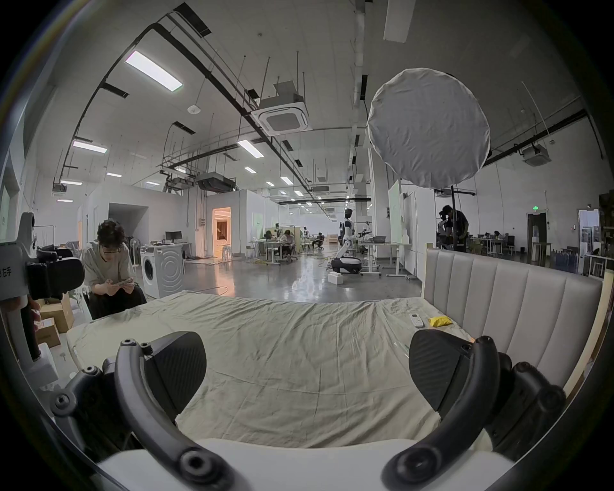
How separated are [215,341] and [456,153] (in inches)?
65.68

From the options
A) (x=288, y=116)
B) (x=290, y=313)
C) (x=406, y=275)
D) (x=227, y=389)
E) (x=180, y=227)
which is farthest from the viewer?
(x=180, y=227)

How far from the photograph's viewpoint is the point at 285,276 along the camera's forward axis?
4177mm

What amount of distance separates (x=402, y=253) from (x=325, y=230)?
3.854 m

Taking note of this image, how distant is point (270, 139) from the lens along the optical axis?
470.3 centimetres

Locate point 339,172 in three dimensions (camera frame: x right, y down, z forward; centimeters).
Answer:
(156.6, -361.5, 837.2)

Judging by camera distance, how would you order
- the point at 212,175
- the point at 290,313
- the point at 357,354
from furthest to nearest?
1. the point at 212,175
2. the point at 290,313
3. the point at 357,354

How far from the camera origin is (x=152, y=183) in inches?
239.89

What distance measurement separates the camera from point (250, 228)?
295.15 inches

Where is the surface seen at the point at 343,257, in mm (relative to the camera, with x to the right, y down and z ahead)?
(878, 278, 4361)

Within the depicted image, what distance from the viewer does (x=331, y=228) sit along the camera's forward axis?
7673mm

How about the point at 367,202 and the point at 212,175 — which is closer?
the point at 212,175

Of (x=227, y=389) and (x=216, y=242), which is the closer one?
(x=227, y=389)

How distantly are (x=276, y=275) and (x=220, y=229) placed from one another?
15.882 ft

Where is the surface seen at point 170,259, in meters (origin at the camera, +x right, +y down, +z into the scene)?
(-2.187, 0.214, 2.383)

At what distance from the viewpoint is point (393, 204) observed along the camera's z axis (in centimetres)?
417.6

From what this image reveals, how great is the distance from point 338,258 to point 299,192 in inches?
199.13

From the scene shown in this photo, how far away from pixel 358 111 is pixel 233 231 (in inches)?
257.49

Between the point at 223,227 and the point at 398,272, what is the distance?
7.202m

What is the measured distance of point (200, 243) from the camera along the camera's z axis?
7.193 m

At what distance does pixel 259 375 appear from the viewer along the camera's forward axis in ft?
1.602

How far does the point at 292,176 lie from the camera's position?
814.3cm

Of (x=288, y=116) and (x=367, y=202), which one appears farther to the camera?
(x=367, y=202)
